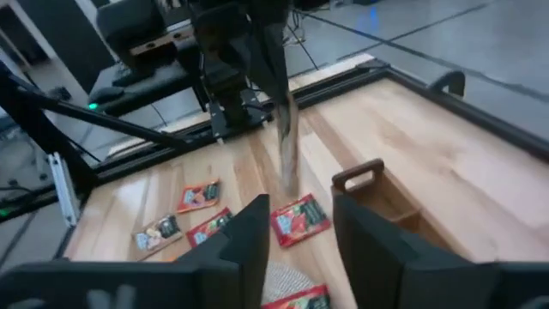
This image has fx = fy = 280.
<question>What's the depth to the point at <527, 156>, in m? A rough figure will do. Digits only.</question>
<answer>0.38</answer>
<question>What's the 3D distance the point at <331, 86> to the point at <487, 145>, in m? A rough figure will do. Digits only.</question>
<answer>0.35</answer>
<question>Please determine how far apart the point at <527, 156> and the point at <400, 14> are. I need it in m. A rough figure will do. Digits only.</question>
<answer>3.95</answer>
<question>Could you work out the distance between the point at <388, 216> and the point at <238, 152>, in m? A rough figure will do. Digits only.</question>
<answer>0.32</answer>
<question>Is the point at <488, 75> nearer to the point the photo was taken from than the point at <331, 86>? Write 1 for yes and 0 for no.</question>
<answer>0</answer>
